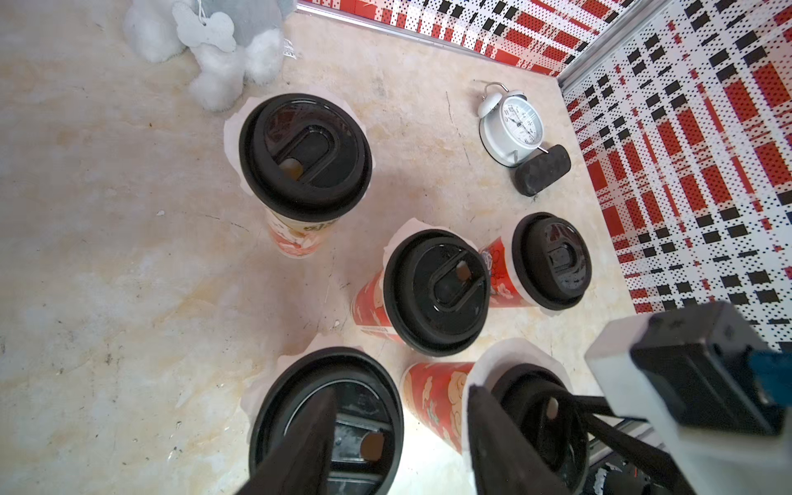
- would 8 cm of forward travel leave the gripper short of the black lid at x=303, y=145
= yes
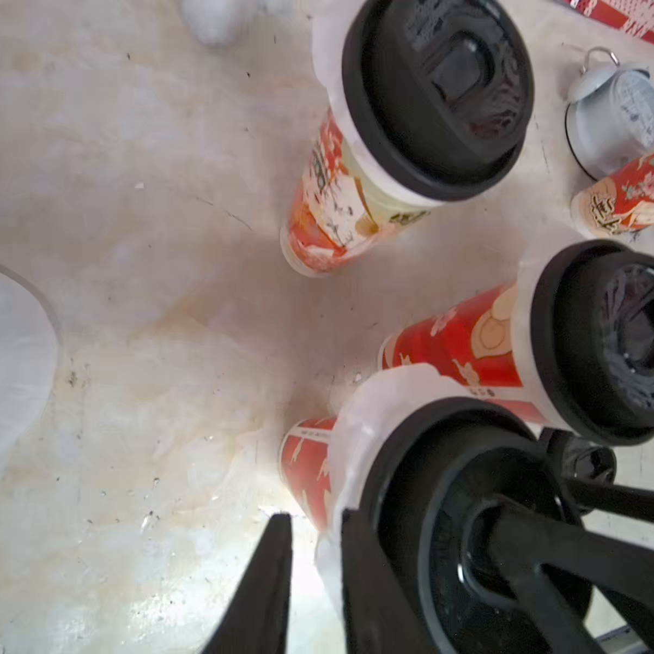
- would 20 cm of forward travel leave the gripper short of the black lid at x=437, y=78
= no
